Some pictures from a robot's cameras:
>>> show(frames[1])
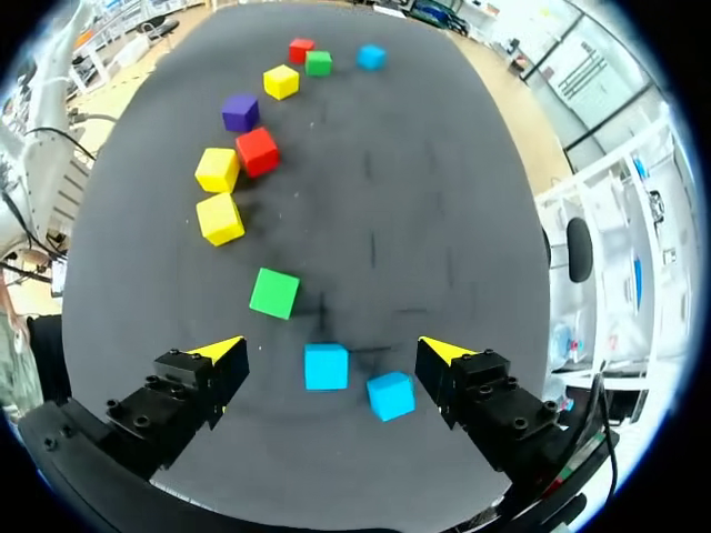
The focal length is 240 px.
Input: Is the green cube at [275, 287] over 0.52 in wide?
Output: yes
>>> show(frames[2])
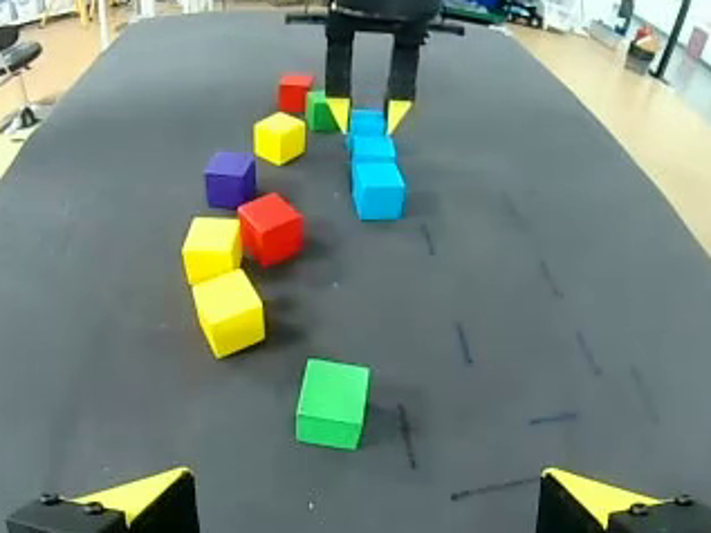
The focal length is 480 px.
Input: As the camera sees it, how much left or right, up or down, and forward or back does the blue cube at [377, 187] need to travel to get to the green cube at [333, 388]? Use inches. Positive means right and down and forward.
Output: -0.7, +4.7, -4.2
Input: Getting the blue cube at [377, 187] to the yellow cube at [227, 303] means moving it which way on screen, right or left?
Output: left
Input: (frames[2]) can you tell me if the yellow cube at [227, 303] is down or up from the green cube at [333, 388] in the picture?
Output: up
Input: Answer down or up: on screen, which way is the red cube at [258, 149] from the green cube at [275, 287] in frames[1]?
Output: up
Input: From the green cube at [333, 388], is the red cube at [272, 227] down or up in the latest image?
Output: up
